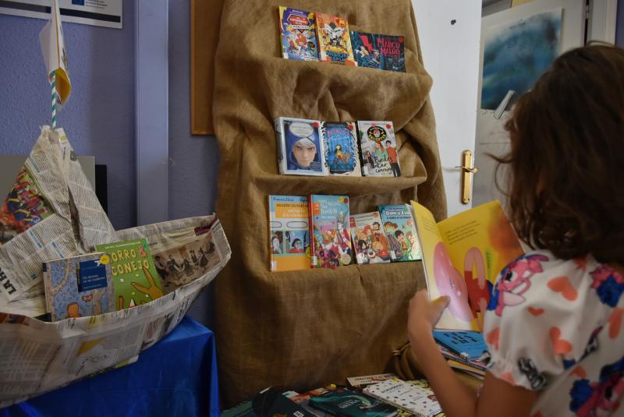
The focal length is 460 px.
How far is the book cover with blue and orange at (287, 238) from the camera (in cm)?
137.1
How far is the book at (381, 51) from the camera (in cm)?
157.0
